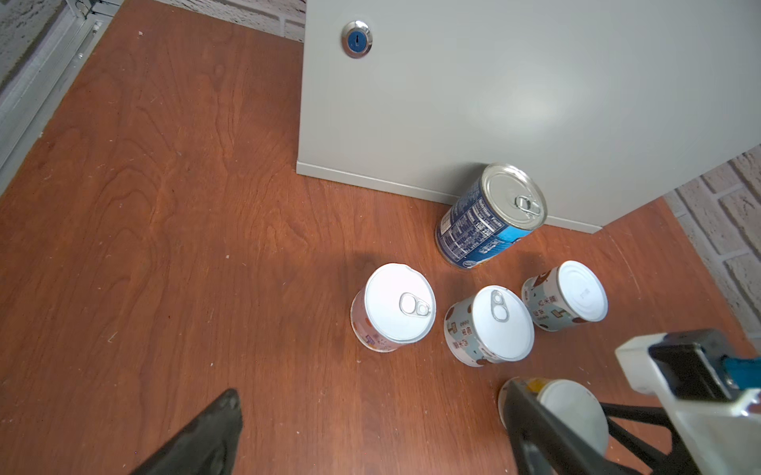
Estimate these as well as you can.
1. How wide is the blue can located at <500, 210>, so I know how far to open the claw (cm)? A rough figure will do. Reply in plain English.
I'd estimate 8 cm.
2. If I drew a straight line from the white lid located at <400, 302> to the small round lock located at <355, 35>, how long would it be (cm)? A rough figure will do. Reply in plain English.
I get 22 cm.
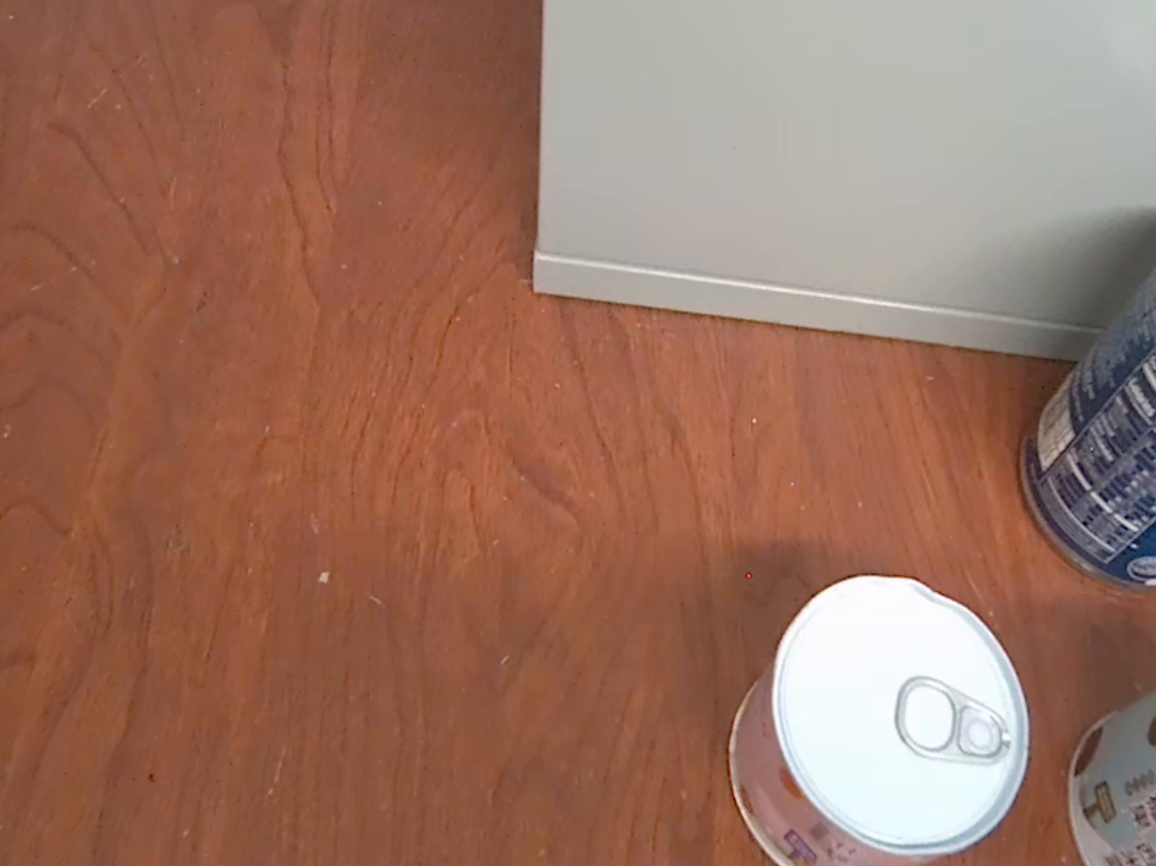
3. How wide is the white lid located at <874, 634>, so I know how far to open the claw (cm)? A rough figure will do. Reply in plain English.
I'd estimate 7 cm.
